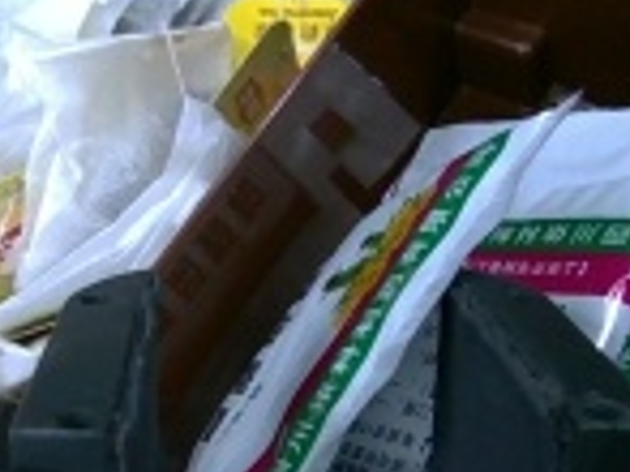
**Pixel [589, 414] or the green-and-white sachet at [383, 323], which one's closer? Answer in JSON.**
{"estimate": "pixel [589, 414]"}

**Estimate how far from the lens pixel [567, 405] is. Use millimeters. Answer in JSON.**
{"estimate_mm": 73}

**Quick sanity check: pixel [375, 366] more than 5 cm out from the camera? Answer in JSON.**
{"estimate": true}

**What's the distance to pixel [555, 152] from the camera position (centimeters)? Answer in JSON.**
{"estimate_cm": 15.5}

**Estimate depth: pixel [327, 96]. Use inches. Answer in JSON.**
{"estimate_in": 6.1}

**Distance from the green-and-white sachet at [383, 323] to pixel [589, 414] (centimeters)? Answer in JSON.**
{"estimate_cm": 6.0}

